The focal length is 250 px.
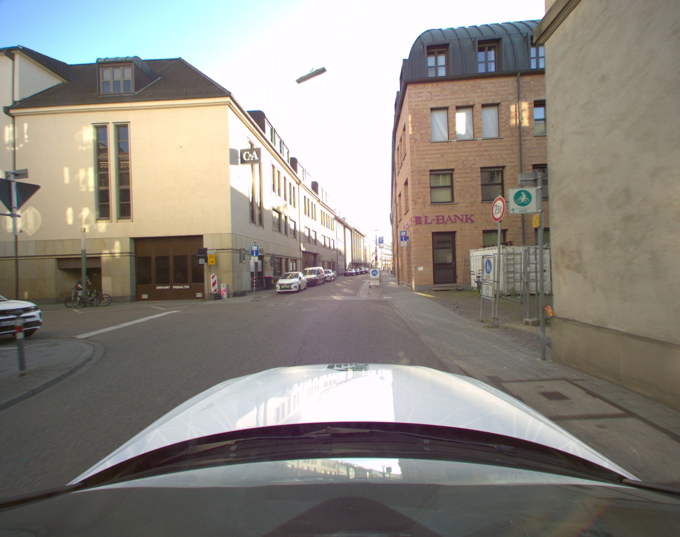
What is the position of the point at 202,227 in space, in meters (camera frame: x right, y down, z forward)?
(-8.93, -2.44, 15.98)

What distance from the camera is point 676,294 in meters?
2.46

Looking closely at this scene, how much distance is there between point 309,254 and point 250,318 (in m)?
27.9

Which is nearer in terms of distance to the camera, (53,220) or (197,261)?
(197,261)

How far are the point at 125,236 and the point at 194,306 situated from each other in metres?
8.56

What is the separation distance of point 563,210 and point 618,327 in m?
1.68

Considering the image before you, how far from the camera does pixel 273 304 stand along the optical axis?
11.7 m

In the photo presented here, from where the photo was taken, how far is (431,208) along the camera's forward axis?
15.4 meters

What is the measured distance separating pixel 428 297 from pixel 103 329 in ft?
40.6

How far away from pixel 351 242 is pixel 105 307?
182 feet

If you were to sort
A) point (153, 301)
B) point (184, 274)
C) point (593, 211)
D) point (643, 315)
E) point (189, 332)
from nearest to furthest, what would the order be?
point (643, 315) → point (593, 211) → point (189, 332) → point (184, 274) → point (153, 301)

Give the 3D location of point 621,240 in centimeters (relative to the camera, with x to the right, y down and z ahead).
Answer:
(319, -30, 294)

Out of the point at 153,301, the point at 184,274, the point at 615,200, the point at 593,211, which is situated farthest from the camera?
the point at 153,301

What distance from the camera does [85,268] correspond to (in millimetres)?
14346

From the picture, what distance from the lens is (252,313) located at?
361 inches

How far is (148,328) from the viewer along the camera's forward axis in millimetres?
7577

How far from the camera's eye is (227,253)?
15.9 metres

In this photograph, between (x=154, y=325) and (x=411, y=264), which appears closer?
(x=154, y=325)

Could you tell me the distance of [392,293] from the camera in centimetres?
1561

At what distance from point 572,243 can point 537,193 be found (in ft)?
3.36

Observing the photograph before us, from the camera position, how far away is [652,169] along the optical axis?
8.58 ft

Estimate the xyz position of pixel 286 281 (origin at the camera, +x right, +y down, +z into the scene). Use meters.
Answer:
(-4.08, 1.03, 17.85)

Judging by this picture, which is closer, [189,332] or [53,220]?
[189,332]
